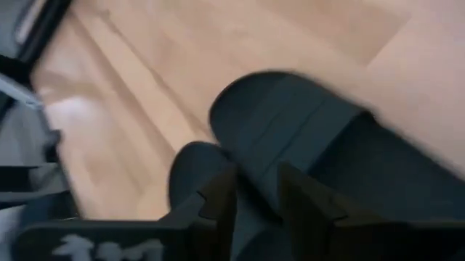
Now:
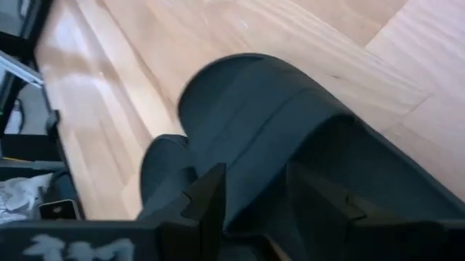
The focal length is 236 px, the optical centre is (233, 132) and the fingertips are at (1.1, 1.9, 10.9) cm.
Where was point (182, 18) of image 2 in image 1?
[203, 43]
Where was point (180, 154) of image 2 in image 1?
[212, 159]
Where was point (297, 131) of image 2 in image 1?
[328, 132]
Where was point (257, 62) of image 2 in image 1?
[288, 77]
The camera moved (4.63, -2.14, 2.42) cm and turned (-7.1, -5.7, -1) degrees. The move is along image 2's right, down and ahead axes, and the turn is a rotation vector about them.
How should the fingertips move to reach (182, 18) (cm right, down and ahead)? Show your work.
Same point in image 1: (203, 43)
Lens distortion: small
With the camera's turn undone = (203, 43) rotated by (7.1, 5.7, 1) degrees = (228, 8)
Shift in x = 228 − 182 = 46 px
Pixels from centre = 228 − 233 = -5 px
Depth = (focal length × move right − pixels from centre × move ahead) ÷ shift = (236 × 4.63 − (-5) × 2.42) ÷ 46 = (1092.68 − (-12.1)) ÷ 46 = 1104.78 ÷ 46 = 24.0 cm
Right of the camera ≈ -5.2 cm
Down from the camera ≈ -11.7 cm
Offset = (right, down, depth) − fingertips = (-5.2, -11.7, 24.0) − (1.1, 1.9, 10.9) = (-6.3, -13.6, 13.1) cm
Between the fingers? no
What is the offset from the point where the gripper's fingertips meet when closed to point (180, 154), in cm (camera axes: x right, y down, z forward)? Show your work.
Same point in image 1: (212, 159)
Lens distortion: small
With the camera's turn undone = (212, 159) rotated by (7.1, 5.7, 1) degrees = (235, 129)
Shift in x = 235 − 180 = 55 px
Pixels from centre = 235 − 233 = 2 px
Depth = (focal length × move right − pixels from centre × move ahead) ÷ shift = (236 × 4.63 − 2 × 2.42) ÷ 55 = (1092.68 − 4.84) ÷ 55 = 1087.84 ÷ 55 = 19.8 cm
Right of the camera = (x − centre x) × depth ÷ focal length = (180 − 233) × 19.8 ÷ 236 = -4.4 cm
Down from the camera = (y − centre y) × depth ÷ focal length = (154 − 132) × 19.8 ÷ 236 = 1.8 cm
Offset = (right, down, depth) − fingertips = (-4.4, 1.8, 19.8) − (1.1, 1.9, 10.9) = (-5.5, -0.1, 8.9) cm
Between the fingers? no
